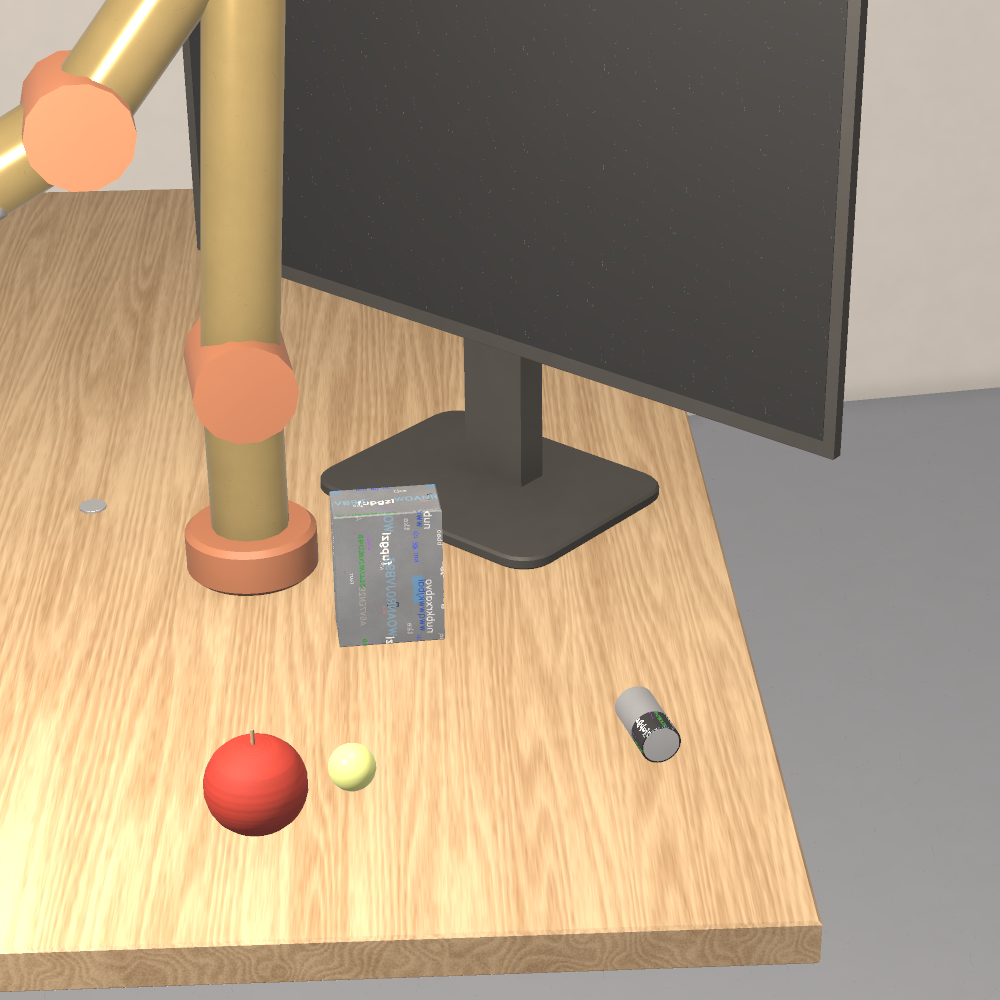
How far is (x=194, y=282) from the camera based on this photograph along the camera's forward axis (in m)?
2.177

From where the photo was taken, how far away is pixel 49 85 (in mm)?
1489

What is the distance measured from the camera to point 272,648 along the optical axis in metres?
1.592

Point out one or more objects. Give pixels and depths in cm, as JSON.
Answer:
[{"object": "box", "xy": [387, 565], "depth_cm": 156.8}, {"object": "coin", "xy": [92, 506], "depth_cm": 177.6}]

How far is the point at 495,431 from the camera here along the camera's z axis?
1.775 meters

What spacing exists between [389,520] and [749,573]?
2118mm

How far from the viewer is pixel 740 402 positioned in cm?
159.4

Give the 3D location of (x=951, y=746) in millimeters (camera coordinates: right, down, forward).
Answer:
(608, 332, 3188)

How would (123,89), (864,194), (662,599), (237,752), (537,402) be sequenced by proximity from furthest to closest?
1. (864,194)
2. (537,402)
3. (662,599)
4. (123,89)
5. (237,752)

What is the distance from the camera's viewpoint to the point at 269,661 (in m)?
1.577

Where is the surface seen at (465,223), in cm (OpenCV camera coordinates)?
(-2.5, -19.9, 170.3)

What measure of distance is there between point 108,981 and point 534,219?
24.57 inches

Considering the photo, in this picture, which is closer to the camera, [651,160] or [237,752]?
[237,752]

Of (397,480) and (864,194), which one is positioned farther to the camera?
(864,194)

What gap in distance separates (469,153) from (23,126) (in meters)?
0.334

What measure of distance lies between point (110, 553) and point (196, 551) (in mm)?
93

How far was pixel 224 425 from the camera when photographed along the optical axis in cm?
159.8

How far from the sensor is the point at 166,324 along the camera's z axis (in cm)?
209.0
